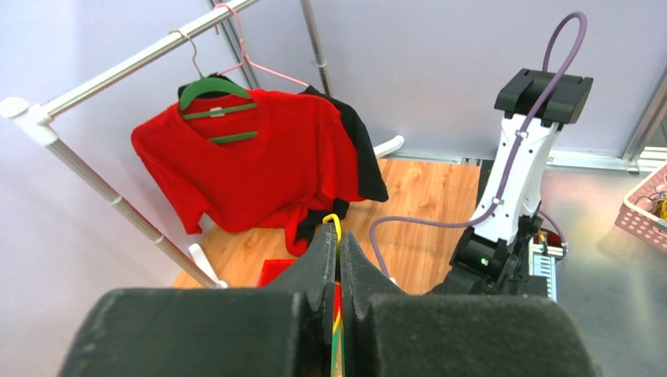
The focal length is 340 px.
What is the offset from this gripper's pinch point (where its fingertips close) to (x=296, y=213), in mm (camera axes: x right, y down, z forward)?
(-103, 33, 677)

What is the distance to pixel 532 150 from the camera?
0.43 metres

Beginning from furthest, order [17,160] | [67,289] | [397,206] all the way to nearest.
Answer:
[397,206] → [67,289] → [17,160]

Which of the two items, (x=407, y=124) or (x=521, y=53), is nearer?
(x=521, y=53)

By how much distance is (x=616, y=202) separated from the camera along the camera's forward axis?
2.491 feet

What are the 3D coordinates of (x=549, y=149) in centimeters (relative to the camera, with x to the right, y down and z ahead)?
(30.8, -6.2, 49.4)

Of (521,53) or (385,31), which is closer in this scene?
(521,53)

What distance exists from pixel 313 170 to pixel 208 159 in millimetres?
217

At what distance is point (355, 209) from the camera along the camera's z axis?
0.92m

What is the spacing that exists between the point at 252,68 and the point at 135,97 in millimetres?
387

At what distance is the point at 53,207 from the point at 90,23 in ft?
1.16

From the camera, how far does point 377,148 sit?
3.367 ft

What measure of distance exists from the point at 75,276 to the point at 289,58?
0.73m

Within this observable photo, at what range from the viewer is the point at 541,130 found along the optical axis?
0.42 m

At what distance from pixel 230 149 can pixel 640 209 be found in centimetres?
80.3

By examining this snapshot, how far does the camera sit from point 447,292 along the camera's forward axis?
463 mm

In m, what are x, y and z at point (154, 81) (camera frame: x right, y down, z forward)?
(-0.424, -0.254, 0.771)

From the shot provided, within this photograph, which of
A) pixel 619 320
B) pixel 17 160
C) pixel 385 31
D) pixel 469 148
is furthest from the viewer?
pixel 469 148

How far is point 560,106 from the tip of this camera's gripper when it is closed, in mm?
388

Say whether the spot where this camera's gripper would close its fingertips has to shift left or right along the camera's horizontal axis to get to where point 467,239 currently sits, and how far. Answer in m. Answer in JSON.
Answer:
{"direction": "right", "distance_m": 0.189}

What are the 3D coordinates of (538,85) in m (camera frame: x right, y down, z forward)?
(0.266, -0.143, 0.449)

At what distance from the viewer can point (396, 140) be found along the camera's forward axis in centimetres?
102.6

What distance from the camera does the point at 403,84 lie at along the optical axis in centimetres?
89.8

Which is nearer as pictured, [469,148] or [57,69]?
[57,69]

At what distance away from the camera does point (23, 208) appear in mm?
575

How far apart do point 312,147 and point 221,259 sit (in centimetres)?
43.7

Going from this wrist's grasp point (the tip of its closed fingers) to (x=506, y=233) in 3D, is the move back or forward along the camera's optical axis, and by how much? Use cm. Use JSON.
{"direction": "forward", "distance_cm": 32.0}
